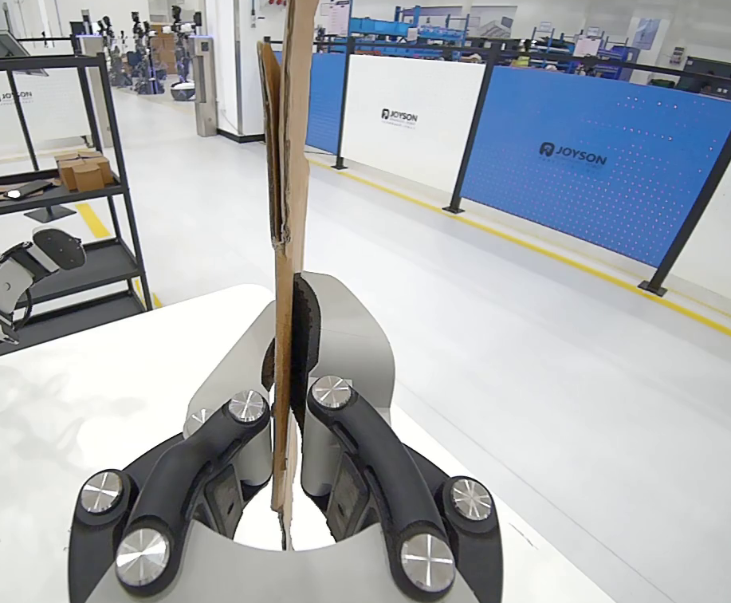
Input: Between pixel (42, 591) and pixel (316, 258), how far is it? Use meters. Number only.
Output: 1.94
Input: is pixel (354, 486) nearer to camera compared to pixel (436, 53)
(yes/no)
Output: Yes
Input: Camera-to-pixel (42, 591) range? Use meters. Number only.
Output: 0.31
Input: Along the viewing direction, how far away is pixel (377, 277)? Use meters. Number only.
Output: 2.08
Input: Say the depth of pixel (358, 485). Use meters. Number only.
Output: 0.08
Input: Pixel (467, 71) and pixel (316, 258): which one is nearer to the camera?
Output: pixel (316, 258)
